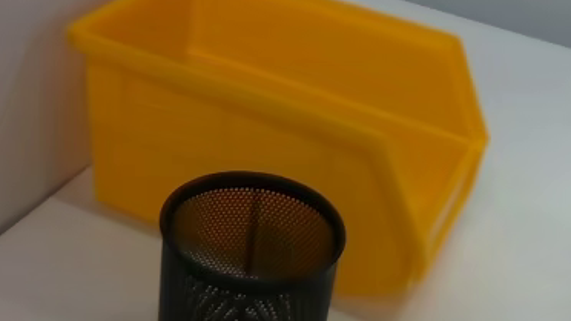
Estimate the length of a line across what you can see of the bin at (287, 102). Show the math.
Real size: about 24.5 cm
Edges: (85, 68), (472, 190)
Size in pixels = sqrt((472 - 85)^2 + (190 - 68)^2) = 406 px
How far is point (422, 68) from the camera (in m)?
0.575
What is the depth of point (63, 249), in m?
0.545
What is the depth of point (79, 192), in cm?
59.1
